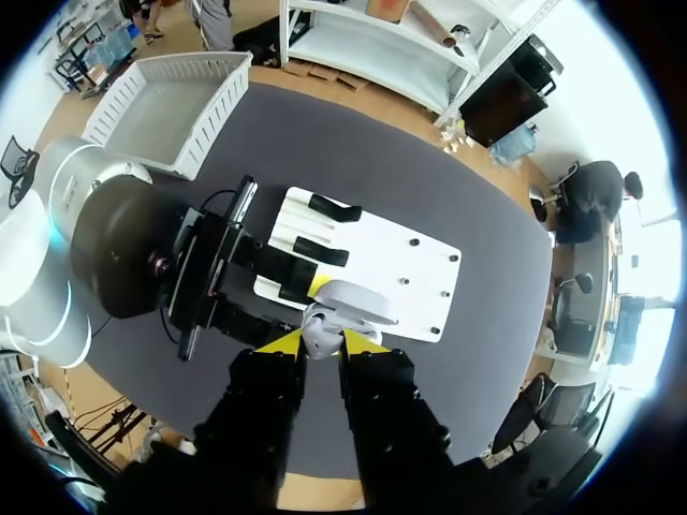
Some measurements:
### Which one's nearer, the spot at pixel [256, 218] or the small pale earbud at [320, 324]?
The small pale earbud at [320, 324] is in front.

### What depth does the camera see the open case at [360, 304] at?
4.4 inches from the camera.

### What depth would a depth sensor at the camera report for the spot at pixel [336, 390]?
Approximately 11.6 inches.

### How far is the open case at [360, 304] from the small pale earbud at [320, 324]?
~0.9 inches

### Determine the distance from the spot at pixel [392, 72] to the spot at pixel [256, 218].
Approximately 57.5 inches.

### Looking at this photo, what's the depth of the spot at pixel [459, 302]?
About 13.3 inches.

